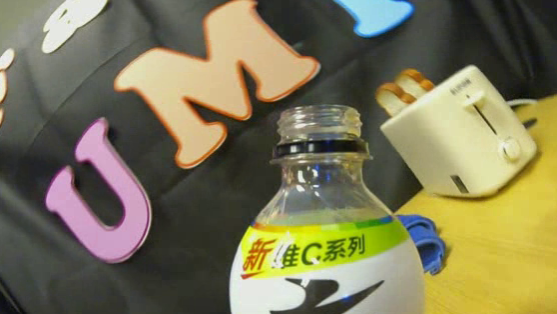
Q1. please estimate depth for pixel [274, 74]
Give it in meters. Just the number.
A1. 0.738

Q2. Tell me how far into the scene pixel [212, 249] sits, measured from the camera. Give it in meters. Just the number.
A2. 0.707

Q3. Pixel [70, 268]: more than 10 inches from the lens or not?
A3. Yes

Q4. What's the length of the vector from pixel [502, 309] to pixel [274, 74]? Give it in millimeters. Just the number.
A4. 689

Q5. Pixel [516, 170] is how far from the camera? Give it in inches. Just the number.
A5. 13.9

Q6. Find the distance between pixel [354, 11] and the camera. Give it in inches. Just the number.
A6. 29.7

